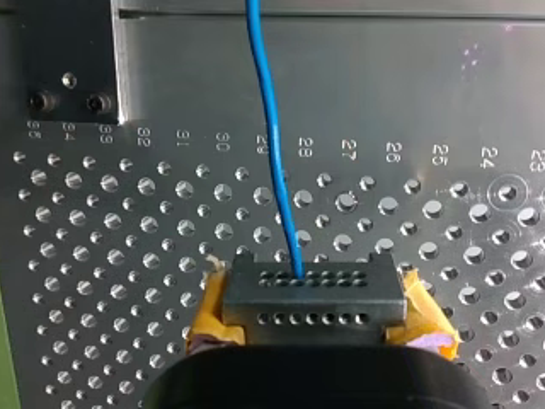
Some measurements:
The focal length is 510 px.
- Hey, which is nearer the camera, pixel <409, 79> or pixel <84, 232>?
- It looks like pixel <409, 79> is nearer.
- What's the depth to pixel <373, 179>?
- Close to 9.1 inches.
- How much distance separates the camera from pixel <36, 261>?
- Depth: 11.4 inches.
